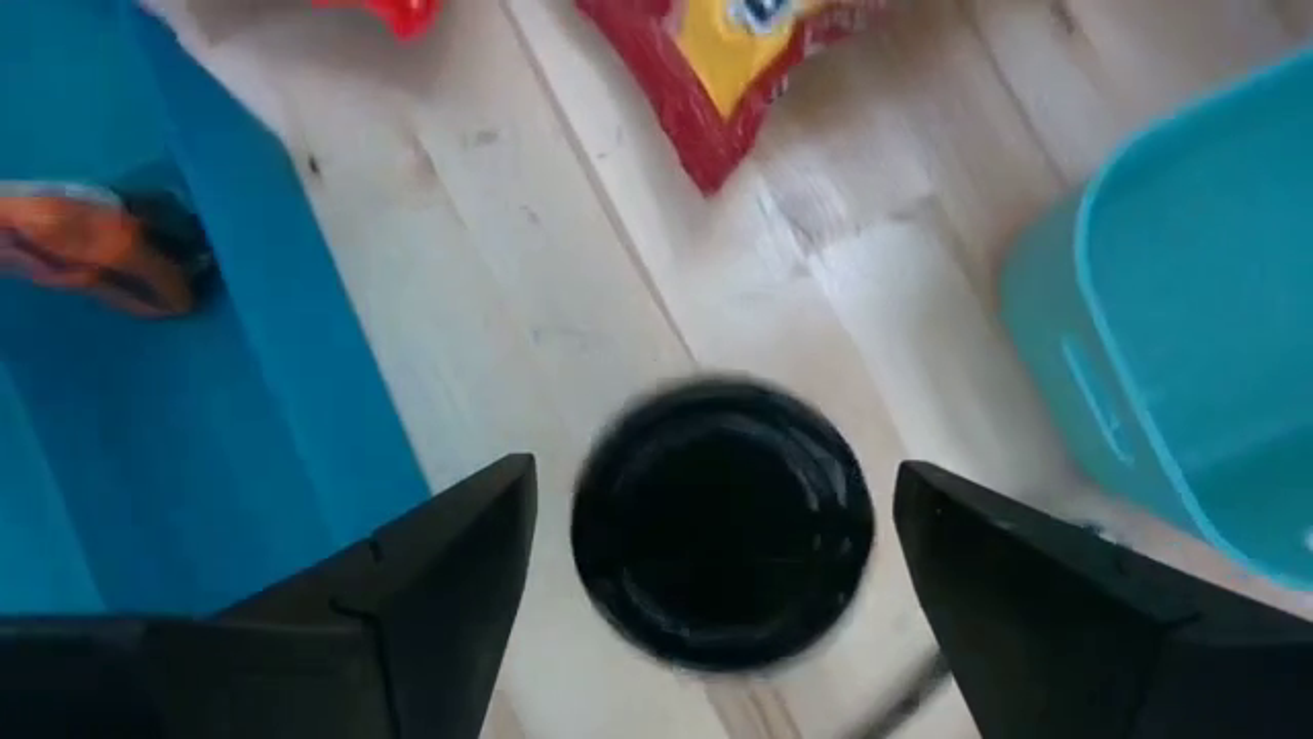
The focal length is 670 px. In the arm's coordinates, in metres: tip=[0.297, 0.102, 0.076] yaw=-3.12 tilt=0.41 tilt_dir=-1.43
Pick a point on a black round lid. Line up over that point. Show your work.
Black round lid: pixel (723, 524)
Where the gripper would land: (721, 485)
Gap right in the image ≈ 0.000 m
Gap up in the image ≈ -0.004 m
Image right, in the arm's axes = (cos(yaw), sin(yaw)) = (cos(-3.12), sin(-3.12)) = (-1.000, -0.022)
Image up, in the arm's axes = (-sin(yaw), cos(yaw)) = (0.022, -1.000)
Move = gap right · image right + gap up · image up = 0.000 · (-1.000, -0.022) + (-0.004) · (0.022, -1.000) = (0.000, 0.004) m
New position = tip + move = (0.297, 0.102) + (0.000, 0.004) = (0.297, 0.106) m
Distance to move = √(0.000² + 0.004²) = 0.004 m
Already lined up (within 0.02 m)? 0.004 < 0.02, so yes
